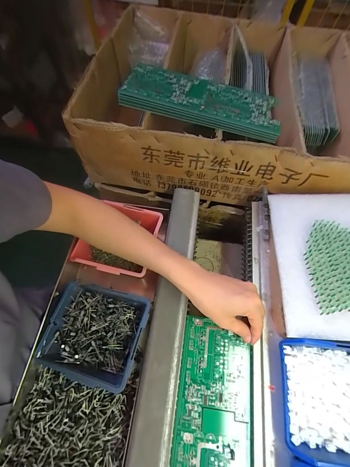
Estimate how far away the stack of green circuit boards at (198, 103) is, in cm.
37.8
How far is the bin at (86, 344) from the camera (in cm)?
33.2
